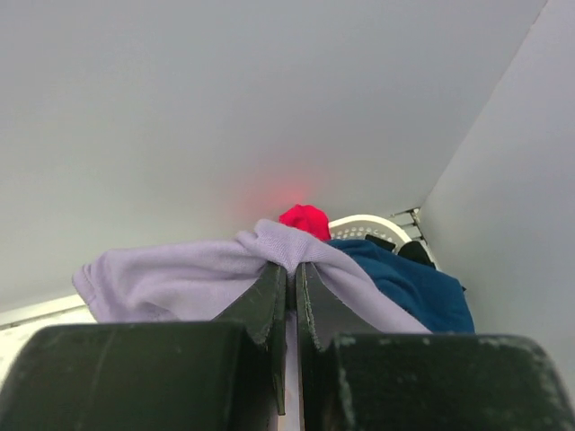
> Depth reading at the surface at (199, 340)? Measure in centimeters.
3
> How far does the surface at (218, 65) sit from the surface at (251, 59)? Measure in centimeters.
3
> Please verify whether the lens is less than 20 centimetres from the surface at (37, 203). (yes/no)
no
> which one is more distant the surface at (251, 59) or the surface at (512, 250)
surface at (512, 250)
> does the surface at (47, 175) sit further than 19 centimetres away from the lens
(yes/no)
yes
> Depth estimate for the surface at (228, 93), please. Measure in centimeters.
33
